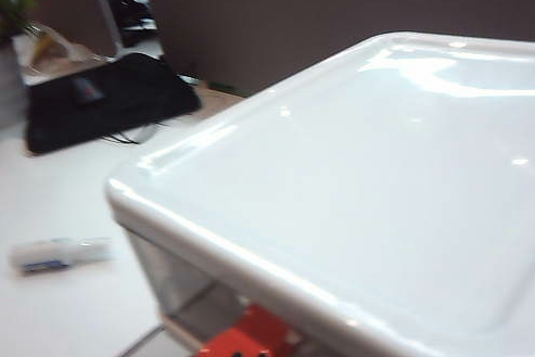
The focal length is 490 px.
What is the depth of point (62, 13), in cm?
120.8
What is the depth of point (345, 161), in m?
0.145
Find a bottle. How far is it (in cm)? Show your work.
Location: (53, 254)
Edges: (10, 259), (109, 247)
Span in the image = √((109 − 10)² + (259 − 247)²) = 100 px
Actual span ≈ 10.2 cm
Distance from the camera = focal length × actual span ÷ span in the image = 490 × 10.2 ÷ 100 = 50.0 cm
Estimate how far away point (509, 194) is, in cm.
11.8
